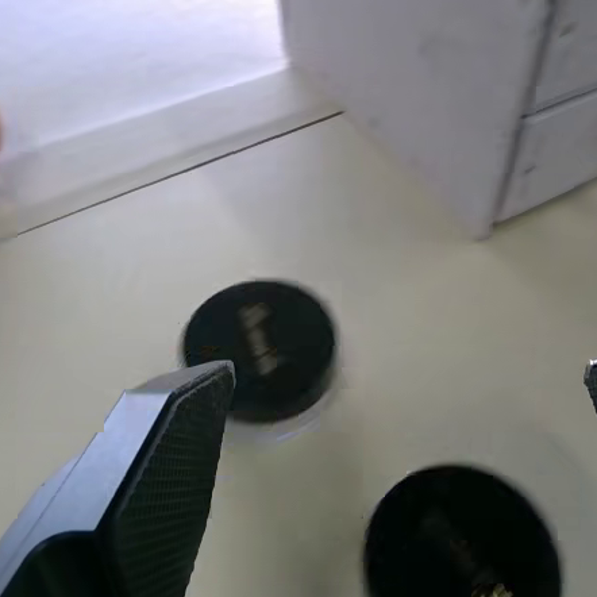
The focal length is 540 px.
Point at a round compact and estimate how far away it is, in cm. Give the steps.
Pixel: (461, 557)
Edges: (365, 557), (557, 557)
Size in the image = 557 - 365 = 192 px
True size ~ 4.8 cm
Depth = focal length * true size / size in the image = 540 * 4.8 / 192 = 13.5 cm
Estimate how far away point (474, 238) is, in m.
0.24
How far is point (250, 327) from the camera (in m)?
0.18
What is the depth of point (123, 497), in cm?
6.0
